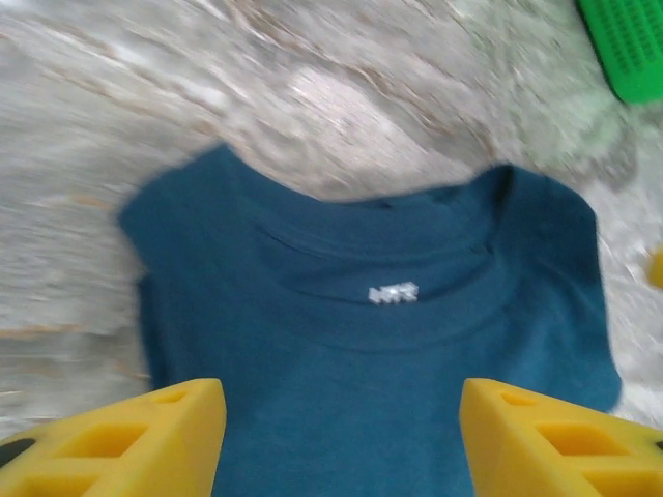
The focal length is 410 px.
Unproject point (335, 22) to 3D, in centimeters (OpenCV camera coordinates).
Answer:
(-0.1, -14.0, 24.8)

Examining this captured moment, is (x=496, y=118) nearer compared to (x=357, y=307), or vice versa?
(x=357, y=307)

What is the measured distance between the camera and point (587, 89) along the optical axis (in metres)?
0.41

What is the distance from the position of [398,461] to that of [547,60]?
1.224 ft

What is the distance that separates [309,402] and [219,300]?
0.183 ft

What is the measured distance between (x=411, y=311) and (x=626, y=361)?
265 millimetres

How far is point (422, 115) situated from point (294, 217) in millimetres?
142

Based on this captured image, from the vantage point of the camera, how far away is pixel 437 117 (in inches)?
11.00

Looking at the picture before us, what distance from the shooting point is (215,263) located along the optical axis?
6.20 inches

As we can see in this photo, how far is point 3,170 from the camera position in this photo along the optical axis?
0.15 metres

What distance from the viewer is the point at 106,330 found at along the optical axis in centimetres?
15.6

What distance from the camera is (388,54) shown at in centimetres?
26.7

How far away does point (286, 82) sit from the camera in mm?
221

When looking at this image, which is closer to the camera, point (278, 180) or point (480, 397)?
point (480, 397)

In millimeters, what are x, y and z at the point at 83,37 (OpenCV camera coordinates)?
(-109, -91, 173)

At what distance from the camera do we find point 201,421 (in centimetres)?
8.1

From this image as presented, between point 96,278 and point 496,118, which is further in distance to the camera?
point 496,118

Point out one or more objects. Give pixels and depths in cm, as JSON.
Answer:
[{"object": "t-shirt", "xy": [373, 362], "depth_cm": 18.3}]
